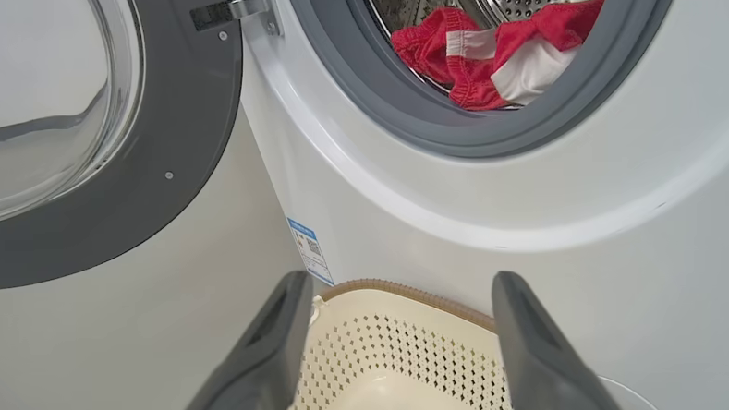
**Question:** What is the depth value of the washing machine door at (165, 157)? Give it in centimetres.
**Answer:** 45.0

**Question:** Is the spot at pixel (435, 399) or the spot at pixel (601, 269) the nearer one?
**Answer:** spot at pixel (601, 269)

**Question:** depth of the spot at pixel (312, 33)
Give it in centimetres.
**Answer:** 41.2

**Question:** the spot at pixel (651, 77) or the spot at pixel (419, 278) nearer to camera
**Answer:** spot at pixel (651, 77)

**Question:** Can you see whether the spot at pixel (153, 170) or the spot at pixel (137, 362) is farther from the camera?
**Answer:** spot at pixel (137, 362)

